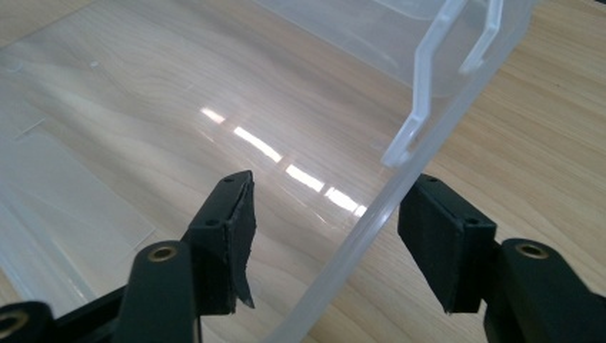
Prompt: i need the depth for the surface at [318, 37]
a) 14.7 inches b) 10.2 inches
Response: b

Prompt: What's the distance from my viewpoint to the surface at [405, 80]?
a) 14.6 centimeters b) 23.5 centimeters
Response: b

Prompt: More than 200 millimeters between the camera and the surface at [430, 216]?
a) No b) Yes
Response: a

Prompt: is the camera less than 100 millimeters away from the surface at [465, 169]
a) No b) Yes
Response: a

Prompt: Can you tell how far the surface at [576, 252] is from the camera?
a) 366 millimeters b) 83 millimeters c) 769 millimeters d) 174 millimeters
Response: d

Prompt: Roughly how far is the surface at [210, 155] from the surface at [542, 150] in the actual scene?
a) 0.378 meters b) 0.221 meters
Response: b

